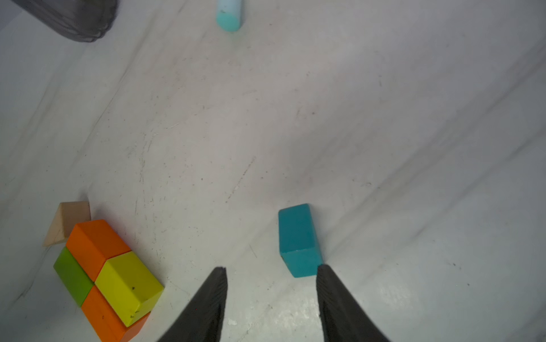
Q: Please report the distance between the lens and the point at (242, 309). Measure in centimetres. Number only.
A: 18.8
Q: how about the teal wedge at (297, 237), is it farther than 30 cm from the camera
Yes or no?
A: no
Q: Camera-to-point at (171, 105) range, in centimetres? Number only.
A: 23.2
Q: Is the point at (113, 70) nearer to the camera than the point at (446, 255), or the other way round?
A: point at (446, 255)
